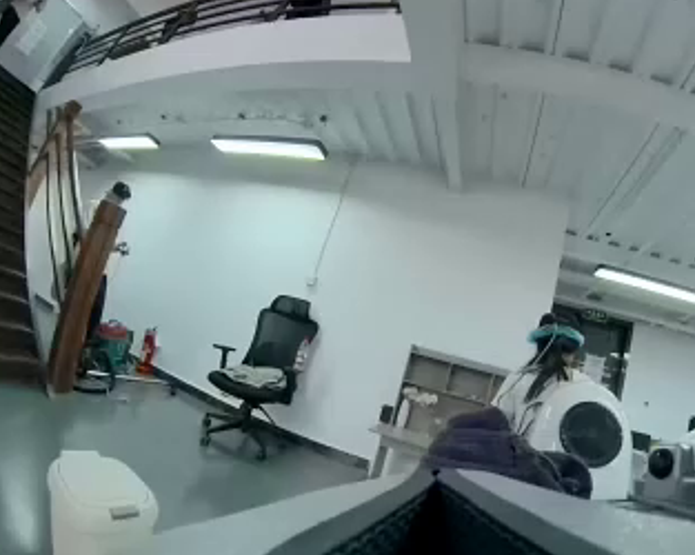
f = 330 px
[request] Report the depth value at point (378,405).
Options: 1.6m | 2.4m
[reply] 2.4m
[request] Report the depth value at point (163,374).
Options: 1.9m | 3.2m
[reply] 3.2m
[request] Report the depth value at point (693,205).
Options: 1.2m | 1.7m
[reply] 1.7m
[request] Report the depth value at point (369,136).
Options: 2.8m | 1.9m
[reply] 2.8m
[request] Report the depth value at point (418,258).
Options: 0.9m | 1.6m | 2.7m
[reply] 2.7m
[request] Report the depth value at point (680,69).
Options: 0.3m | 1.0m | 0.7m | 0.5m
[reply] 1.0m
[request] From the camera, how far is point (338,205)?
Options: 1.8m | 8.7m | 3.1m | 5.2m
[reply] 3.1m
